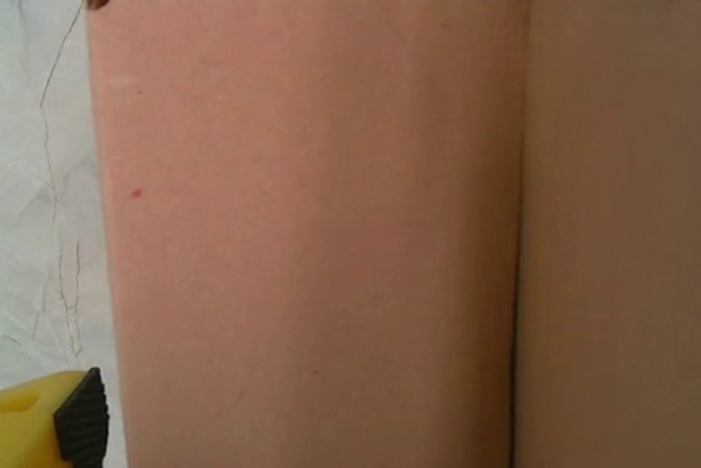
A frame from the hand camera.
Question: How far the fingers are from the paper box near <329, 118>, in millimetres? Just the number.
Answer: 49

